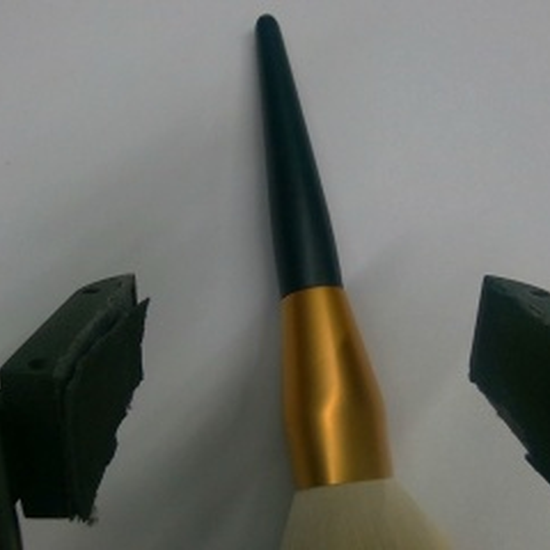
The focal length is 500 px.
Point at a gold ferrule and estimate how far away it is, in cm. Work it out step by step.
Location: (333, 395)
Opposite edges: (318, 287), (342, 482)
Size in pixels = √((342 - 318)² + (482 - 287)²) = 196 px
Real size ≈ 4.7 cm
Distance = focal length · real size / size in pixels = 500 · 4.7 / 196 = 12.0 cm
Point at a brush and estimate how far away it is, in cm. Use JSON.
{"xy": [356, 512], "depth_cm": 10.6}
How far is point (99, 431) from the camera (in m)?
0.077
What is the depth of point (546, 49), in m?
0.177
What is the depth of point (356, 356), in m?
0.124
